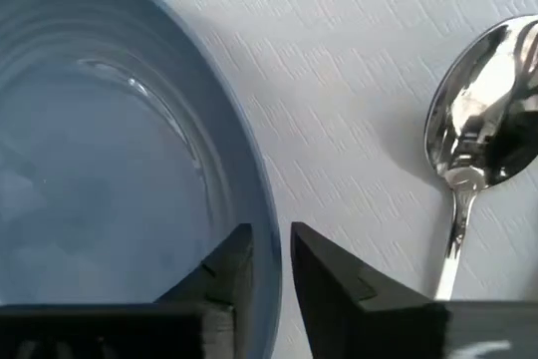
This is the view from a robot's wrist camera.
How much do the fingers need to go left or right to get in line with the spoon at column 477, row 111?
6.6cm to the right
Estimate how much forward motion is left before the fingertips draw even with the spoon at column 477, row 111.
roughly 1.0cm
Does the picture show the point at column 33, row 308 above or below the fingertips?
below
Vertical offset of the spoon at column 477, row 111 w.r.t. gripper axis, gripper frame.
4.0cm up
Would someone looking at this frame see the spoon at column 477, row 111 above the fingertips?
yes
